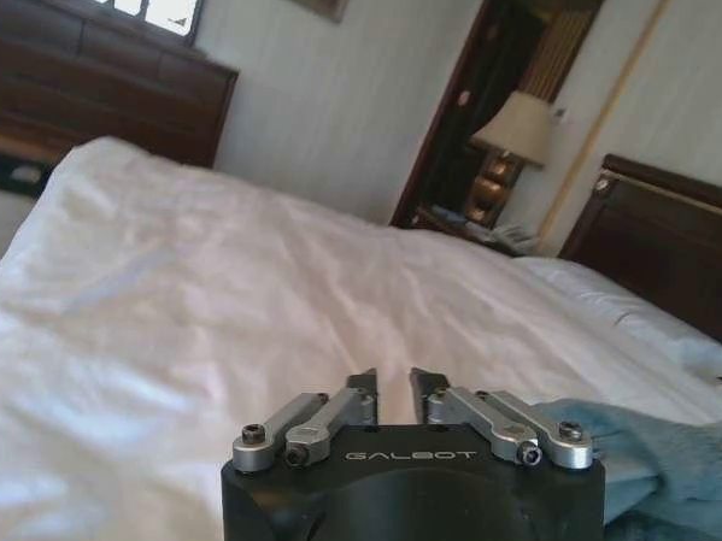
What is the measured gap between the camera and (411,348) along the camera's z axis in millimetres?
815

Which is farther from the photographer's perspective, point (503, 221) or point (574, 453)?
point (503, 221)

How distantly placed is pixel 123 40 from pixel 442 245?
201.8cm

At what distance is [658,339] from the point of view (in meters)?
1.541

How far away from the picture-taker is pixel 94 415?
44.9 cm

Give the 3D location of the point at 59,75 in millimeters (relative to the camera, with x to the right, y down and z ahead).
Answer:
(-1517, -983, 2414)

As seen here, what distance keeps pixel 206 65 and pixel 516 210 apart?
194.5 cm

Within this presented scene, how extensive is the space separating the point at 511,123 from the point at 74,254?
7.465 ft

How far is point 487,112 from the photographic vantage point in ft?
11.946

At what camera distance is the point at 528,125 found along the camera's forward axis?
8.051 feet

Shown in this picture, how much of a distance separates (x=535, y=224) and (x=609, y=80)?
81.7cm

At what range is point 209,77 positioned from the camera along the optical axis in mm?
2669

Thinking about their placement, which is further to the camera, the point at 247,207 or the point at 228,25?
the point at 228,25

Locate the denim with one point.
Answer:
(682, 463)

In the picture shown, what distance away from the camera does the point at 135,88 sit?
100.83 inches

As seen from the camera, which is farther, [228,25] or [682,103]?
[228,25]

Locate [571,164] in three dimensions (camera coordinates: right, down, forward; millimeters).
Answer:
(1129, -568, 2517)

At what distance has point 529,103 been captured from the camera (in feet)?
8.073
